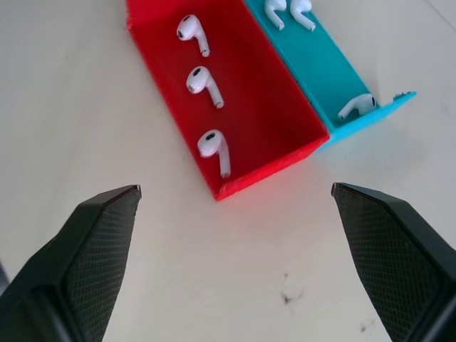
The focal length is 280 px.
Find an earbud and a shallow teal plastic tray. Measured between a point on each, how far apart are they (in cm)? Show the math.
Earbud: pixel (189, 28), depth ~ 27.1 cm
Shallow teal plastic tray: pixel (311, 48), depth ~ 28.7 cm
Offset in the image plane ~ 12.4 cm
Depth offset = 28.7 - 27.1 = 1.6 cm
Straight-line distance = sqrt(offset in the image plane**2 + depth offset**2) = sqrt(12.4**2 + 1.6**2) = 12.5 cm
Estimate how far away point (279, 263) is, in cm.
21.6
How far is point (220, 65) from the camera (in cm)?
27.5
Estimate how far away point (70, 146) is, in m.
0.241
